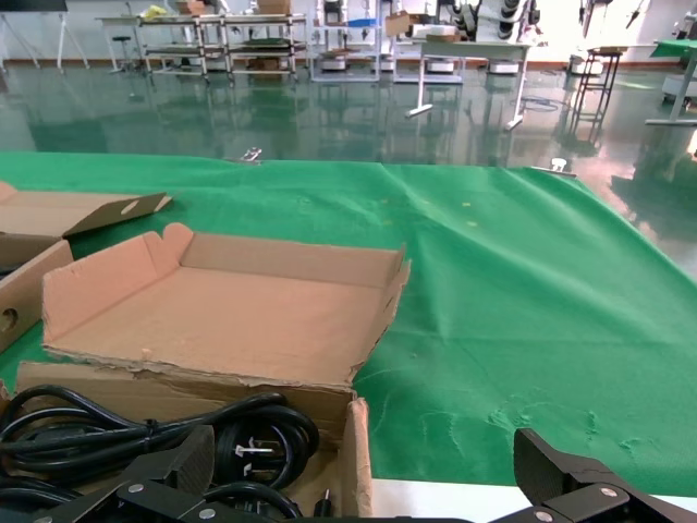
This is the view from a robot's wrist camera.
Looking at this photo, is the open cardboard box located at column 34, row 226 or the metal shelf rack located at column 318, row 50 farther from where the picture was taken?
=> The metal shelf rack.
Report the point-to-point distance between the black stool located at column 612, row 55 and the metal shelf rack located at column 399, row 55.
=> 214.7 centimeters.
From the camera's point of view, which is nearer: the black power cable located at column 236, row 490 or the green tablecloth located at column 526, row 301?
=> The black power cable.
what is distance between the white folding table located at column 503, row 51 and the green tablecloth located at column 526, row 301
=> 290.3 centimeters.
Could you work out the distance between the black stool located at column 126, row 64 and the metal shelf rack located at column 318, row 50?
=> 262.5 centimeters.
